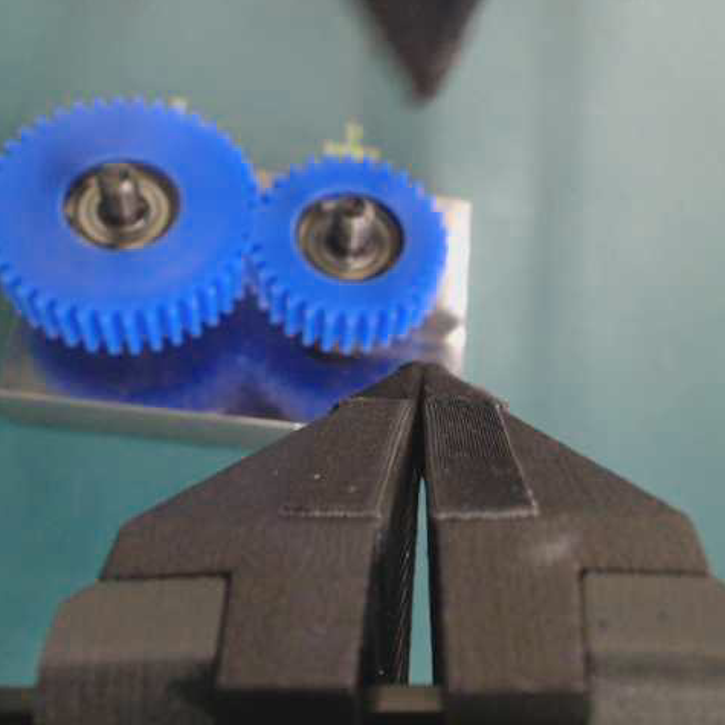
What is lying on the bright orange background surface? The background is greenish teal, not orange.
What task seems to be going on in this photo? A gripper seems to be working on a gear assembly mounted on a metal block.
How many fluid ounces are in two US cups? 16 fluid ounces
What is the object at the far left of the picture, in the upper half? A blue toothed gear
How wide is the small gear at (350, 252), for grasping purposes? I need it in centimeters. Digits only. 5.9
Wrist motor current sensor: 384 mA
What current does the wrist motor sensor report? 384 mA
